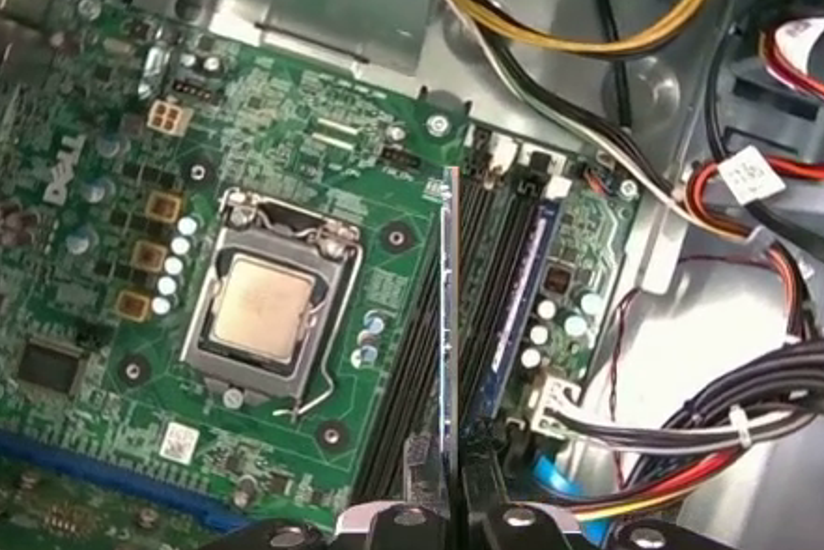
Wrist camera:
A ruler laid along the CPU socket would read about 7 cm.
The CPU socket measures 5 cm across.
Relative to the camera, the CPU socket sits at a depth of 26 cm.
